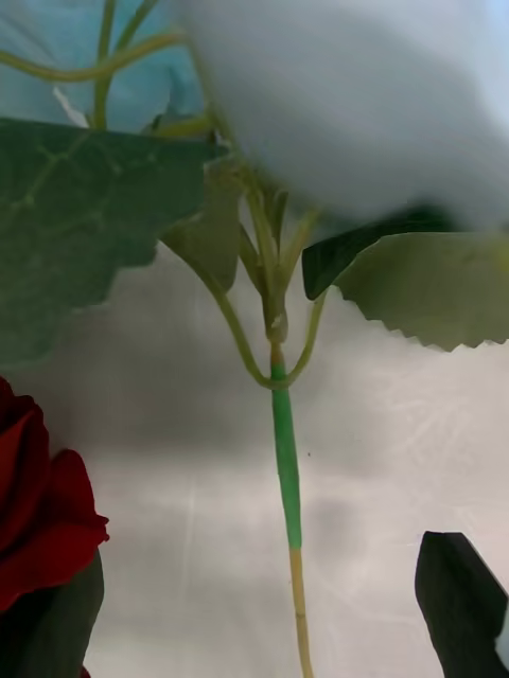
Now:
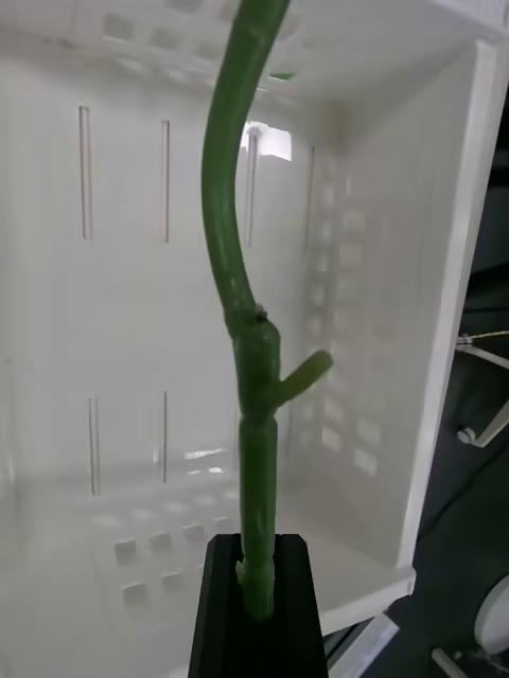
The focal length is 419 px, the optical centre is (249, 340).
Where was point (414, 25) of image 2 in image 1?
out of view
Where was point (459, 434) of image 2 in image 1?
out of view
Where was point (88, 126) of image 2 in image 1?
out of view
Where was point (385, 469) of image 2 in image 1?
out of view
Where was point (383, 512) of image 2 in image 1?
out of view
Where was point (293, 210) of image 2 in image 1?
out of view
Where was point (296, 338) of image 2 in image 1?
out of view
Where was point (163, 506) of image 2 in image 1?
out of view
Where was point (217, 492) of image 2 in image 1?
out of view
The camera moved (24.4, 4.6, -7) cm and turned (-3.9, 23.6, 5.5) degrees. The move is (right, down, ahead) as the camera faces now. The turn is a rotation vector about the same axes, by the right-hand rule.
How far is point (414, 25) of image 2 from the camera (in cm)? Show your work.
Same point in image 1: out of view, so can't triangulate
Estimated depth ≈ 20.5 cm
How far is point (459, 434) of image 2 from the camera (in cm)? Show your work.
Same point in image 1: out of view, so can't triangulate
Estimated depth ≈ 45.5 cm
